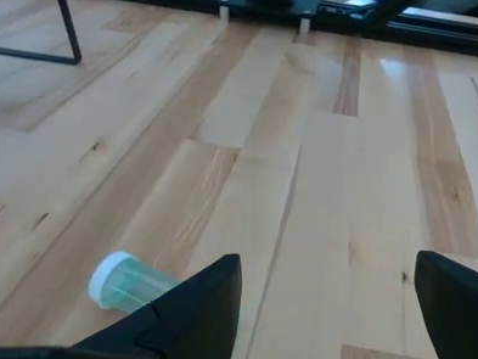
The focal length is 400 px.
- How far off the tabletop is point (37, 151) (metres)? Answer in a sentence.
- Measured up from the tabletop, point (37, 151) is at 0.000 m.
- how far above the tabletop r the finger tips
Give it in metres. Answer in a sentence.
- The fingertips are 0.090 m off the tabletop.
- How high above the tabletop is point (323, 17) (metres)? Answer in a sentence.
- Point (323, 17) is 0.018 m above the tabletop.
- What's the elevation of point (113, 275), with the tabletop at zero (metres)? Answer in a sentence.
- Measured up from the tabletop, point (113, 275) is at 0.024 m.
